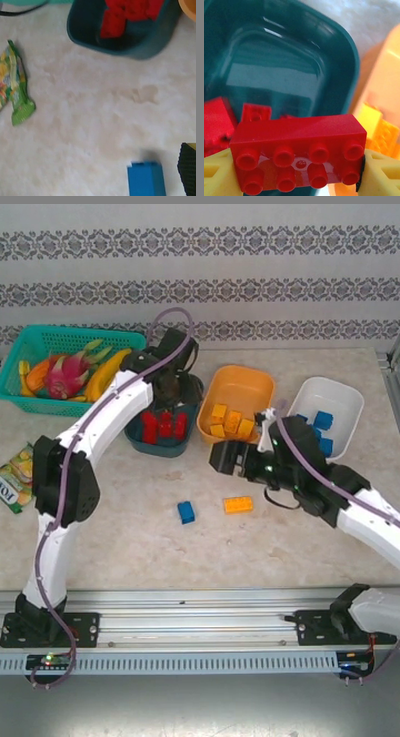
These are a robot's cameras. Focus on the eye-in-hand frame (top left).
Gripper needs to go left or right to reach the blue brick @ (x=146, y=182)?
right
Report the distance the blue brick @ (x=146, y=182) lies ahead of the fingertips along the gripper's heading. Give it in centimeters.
~11.4 cm
